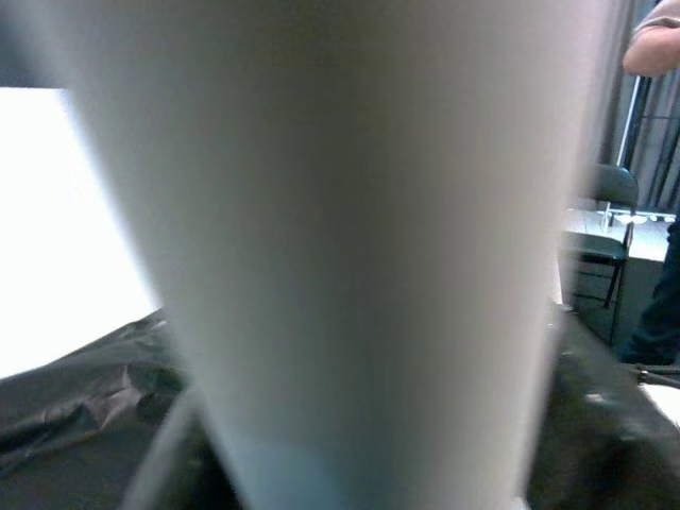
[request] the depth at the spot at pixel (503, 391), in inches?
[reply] ~2.4 inches
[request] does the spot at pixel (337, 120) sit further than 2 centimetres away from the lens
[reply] yes
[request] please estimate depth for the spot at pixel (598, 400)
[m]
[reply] ~0.065 metres
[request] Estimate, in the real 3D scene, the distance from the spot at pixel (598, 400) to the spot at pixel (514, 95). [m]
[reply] ~0.048 metres
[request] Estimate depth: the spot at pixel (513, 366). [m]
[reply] ~0.061 metres
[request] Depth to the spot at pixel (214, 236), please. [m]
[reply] ~0.048 metres
